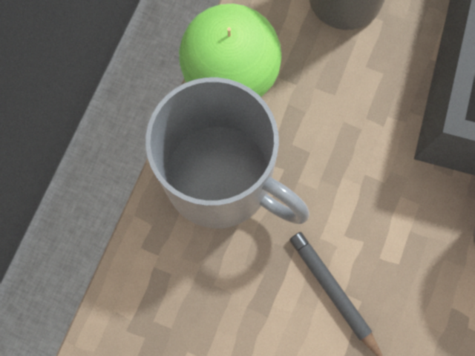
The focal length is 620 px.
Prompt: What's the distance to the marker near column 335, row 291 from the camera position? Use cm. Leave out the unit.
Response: 47.0

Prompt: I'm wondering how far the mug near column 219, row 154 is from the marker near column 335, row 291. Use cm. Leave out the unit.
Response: 14.2

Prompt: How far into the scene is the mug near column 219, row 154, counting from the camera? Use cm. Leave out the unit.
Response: 50.3

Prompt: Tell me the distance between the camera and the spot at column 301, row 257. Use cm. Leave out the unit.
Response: 48.1

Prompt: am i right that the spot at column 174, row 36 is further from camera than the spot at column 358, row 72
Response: yes

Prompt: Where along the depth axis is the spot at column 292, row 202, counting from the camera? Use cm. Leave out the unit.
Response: 41.0

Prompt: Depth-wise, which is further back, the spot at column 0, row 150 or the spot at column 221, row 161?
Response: spot at column 0, row 150

